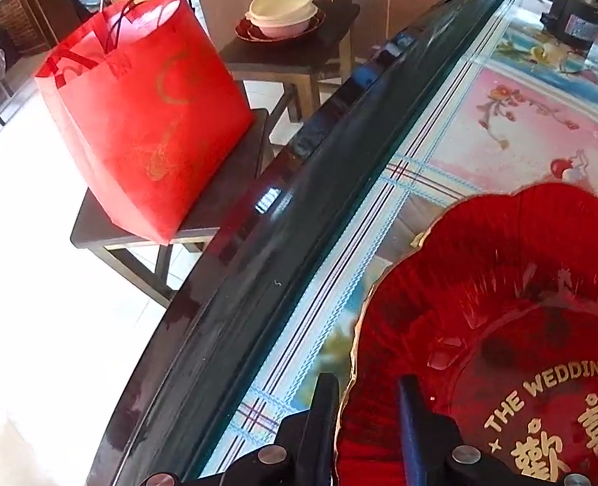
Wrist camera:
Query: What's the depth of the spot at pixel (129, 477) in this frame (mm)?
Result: Roughly 136 mm.
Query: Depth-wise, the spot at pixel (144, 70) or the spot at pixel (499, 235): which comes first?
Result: The spot at pixel (499, 235), it seems.
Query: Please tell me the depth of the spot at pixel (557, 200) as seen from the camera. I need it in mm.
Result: Close to 130 mm.
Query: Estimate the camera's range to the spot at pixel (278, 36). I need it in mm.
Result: The camera is 731 mm from the spot at pixel (278, 36).
